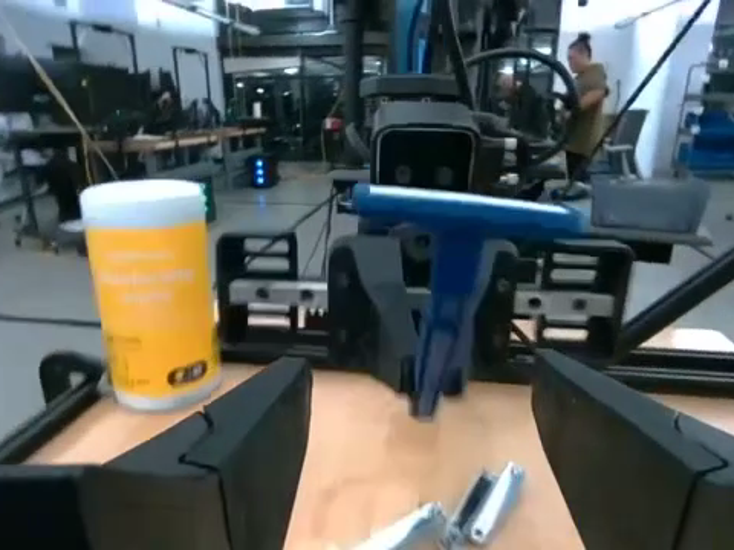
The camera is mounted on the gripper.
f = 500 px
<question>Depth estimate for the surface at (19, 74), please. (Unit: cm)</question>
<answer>378.5</answer>
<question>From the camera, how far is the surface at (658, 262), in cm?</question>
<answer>90.4</answer>
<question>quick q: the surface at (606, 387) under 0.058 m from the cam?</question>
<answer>No.</answer>
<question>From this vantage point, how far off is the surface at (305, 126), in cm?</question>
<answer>561.7</answer>
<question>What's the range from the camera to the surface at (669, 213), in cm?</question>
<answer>88.4</answer>
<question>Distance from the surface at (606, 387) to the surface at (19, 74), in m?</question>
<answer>4.829</answer>
